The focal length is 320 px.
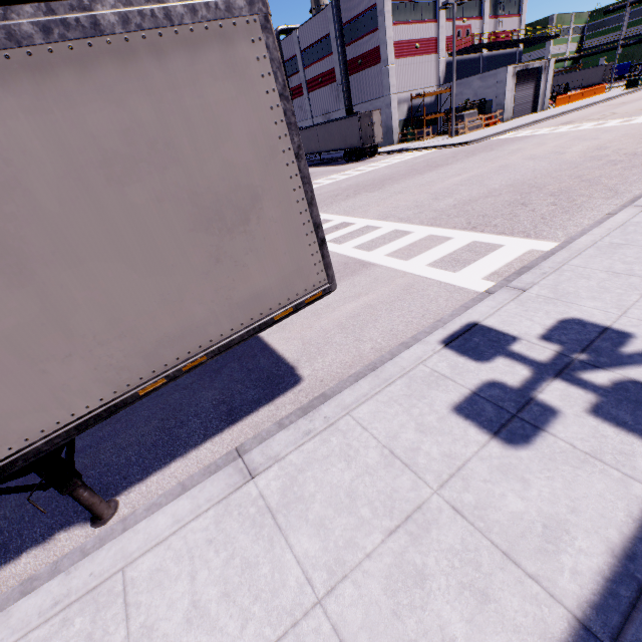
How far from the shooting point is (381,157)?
30406 mm

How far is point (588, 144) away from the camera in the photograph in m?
16.3

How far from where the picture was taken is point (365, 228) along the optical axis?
11.3 meters

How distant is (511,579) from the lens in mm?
2225

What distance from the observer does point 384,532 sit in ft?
8.64

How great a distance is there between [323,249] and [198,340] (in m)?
1.71

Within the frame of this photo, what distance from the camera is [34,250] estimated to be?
235 centimetres

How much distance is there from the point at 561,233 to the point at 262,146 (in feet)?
25.8

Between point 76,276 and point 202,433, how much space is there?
8.61 ft

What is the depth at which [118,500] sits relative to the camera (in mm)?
3654

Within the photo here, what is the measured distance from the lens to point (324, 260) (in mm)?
3787

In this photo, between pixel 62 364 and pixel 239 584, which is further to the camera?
pixel 62 364

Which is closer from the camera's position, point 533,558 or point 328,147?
point 533,558

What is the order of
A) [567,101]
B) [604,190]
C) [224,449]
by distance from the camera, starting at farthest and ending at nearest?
1. [567,101]
2. [604,190]
3. [224,449]

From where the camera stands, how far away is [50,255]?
241 centimetres

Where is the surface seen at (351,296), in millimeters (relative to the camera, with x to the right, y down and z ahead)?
(665, -534, 6973)

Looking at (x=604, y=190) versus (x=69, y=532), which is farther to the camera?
(x=604, y=190)

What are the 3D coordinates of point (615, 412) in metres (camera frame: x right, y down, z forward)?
(2.88, 0.90, 3.14)

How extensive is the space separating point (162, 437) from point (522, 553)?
13.8ft

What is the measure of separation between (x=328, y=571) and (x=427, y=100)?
46.8 meters

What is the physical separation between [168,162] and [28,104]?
0.85 m

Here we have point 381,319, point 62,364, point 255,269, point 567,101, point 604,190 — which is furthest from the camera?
point 567,101

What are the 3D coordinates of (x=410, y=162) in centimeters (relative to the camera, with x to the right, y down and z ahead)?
(669, -1185, 2392)
